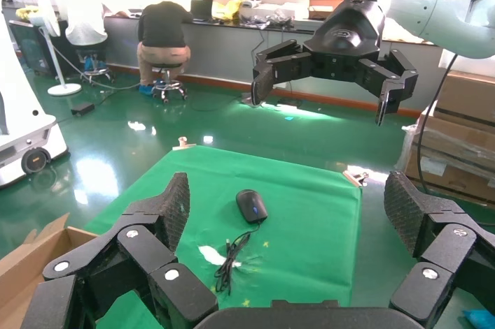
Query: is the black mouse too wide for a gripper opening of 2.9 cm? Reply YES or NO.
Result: YES.
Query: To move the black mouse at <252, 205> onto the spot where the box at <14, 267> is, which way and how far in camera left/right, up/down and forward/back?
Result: Left 40.1 cm / down 8.5 cm / back 18.1 cm.
